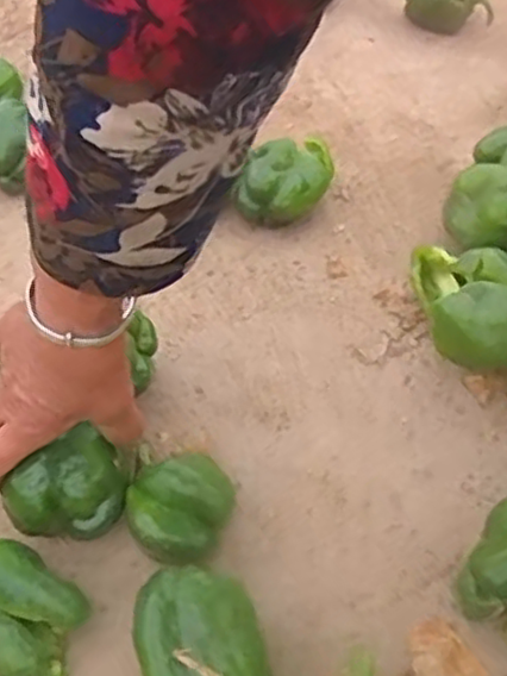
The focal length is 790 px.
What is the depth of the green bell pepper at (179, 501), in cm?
46.6
